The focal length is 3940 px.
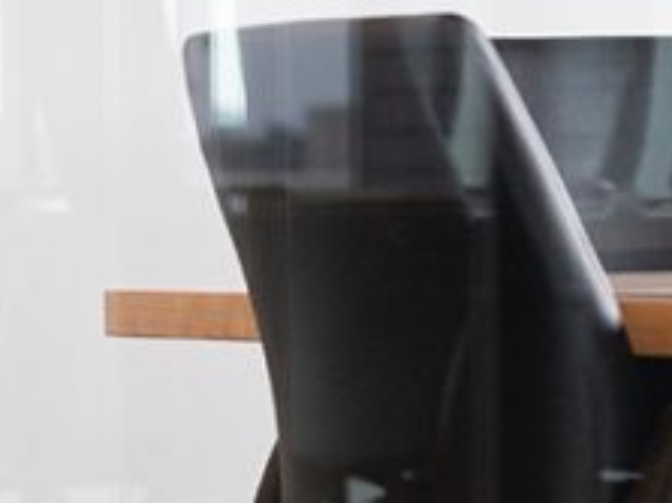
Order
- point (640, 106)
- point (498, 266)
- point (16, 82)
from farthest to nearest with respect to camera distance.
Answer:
point (16, 82), point (640, 106), point (498, 266)

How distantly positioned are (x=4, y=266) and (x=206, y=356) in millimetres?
338

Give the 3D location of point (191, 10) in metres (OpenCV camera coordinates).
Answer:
(-0.11, -0.18, 2.96)

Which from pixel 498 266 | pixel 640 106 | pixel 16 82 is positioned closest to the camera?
pixel 498 266

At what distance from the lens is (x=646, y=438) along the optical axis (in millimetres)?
2069

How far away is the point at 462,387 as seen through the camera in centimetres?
206

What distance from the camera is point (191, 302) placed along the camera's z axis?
7.94 ft

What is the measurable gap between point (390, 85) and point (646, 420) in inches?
8.8

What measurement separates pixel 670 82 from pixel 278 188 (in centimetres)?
91

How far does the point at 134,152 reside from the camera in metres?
3.63

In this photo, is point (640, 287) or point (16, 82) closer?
point (640, 287)

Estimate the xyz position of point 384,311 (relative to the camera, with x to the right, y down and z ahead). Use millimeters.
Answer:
(25, 31, 2067)

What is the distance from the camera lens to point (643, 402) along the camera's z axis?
2.06 meters

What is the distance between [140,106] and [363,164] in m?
1.50

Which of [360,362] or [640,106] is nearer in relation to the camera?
[360,362]

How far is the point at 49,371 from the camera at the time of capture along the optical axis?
12.3ft

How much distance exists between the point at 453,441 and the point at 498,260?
0.13 meters

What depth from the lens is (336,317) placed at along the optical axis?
6.85ft

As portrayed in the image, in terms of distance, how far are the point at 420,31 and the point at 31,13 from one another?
156 cm

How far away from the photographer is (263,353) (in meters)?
2.22

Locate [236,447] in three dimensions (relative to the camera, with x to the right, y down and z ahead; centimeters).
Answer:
(-9, 18, 358)

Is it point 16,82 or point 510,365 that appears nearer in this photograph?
point 510,365

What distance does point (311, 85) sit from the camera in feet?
7.14
